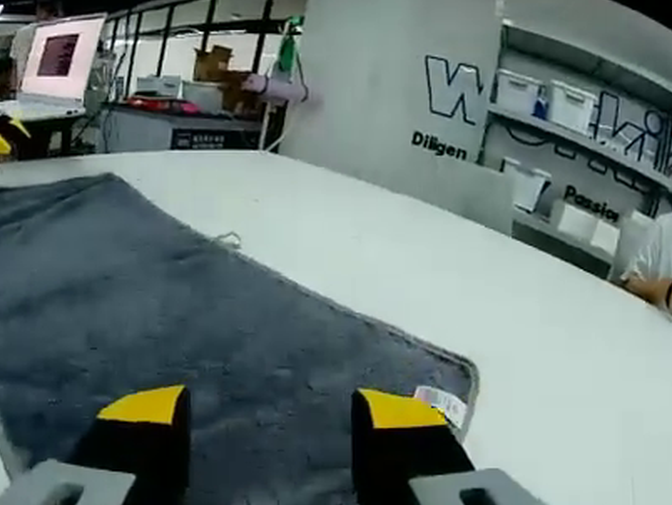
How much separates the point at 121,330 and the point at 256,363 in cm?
11.6

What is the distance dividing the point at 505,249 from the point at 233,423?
80.9 centimetres

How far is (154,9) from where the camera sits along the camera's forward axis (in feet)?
14.009

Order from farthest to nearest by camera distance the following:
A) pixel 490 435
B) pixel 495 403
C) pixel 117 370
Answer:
pixel 495 403, pixel 490 435, pixel 117 370

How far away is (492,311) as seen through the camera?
0.483 meters

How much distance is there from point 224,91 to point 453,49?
194.7 cm

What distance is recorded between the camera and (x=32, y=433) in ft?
0.420

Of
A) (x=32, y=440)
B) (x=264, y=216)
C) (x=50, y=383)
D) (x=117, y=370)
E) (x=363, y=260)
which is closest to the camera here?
(x=32, y=440)

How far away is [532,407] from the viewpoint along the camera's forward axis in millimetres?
298

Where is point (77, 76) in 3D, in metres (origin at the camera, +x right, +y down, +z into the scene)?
(-0.593, -0.414, 0.587)

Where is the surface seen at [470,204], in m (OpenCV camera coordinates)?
(0.596, -0.196, 1.465)

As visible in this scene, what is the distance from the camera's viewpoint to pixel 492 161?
2.406 metres

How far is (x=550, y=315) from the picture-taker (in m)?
0.521

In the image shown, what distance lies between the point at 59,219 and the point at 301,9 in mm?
3901

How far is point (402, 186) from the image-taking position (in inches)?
110.91

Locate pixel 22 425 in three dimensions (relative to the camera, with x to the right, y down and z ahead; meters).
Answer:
(-0.177, 0.111, 0.128)

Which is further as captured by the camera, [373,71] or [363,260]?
[373,71]

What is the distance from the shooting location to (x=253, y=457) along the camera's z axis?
183mm

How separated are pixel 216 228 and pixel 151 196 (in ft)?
0.563

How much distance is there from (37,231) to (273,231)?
1.178ft

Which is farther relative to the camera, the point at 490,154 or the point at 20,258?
the point at 490,154

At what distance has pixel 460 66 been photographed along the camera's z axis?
233.6cm

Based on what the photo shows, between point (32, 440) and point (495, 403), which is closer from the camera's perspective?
point (32, 440)
